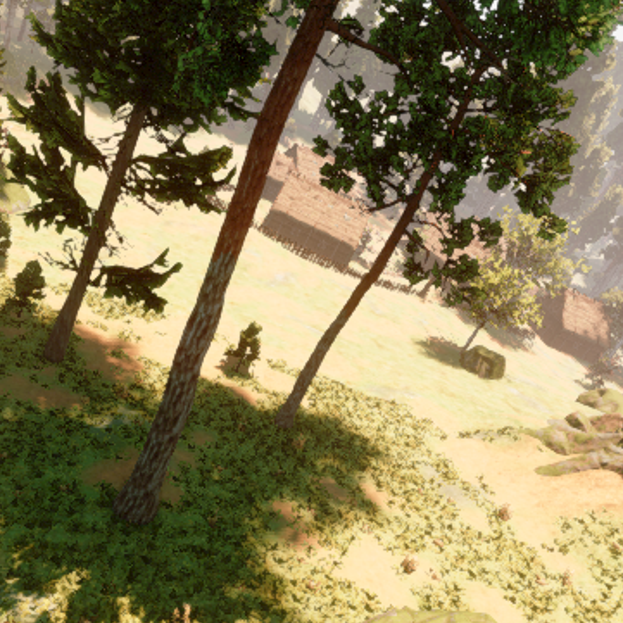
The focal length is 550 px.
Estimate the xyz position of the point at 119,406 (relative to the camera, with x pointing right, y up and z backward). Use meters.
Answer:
(-9.50, -4.61, -26.94)

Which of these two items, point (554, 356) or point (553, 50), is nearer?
point (553, 50)

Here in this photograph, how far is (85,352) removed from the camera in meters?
30.5

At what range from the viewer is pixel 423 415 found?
38.3m

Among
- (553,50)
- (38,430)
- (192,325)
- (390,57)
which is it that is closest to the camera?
(553,50)

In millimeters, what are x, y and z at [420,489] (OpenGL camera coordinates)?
(5438, -8997, -29230)

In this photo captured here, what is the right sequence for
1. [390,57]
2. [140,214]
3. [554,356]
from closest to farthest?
1. [390,57]
2. [140,214]
3. [554,356]

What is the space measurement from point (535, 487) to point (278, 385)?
15.7 meters

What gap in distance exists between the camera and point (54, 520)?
18.5 meters

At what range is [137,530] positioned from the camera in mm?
19733

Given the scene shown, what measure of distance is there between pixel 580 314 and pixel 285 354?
189 feet

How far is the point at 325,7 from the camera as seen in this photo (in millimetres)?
14069

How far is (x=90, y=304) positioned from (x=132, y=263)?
8.76 meters

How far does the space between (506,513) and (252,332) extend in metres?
16.8

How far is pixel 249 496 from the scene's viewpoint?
23936 mm

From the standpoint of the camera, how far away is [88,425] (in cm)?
2441

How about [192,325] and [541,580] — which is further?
[541,580]

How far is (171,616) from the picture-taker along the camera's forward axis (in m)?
16.3

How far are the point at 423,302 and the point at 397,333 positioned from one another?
14889mm

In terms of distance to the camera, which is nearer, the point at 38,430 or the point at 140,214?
the point at 38,430

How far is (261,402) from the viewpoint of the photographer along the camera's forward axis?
32594 millimetres

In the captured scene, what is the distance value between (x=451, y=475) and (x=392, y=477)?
3709mm

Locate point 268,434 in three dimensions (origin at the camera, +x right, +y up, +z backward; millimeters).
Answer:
(-2356, -6311, -29139)
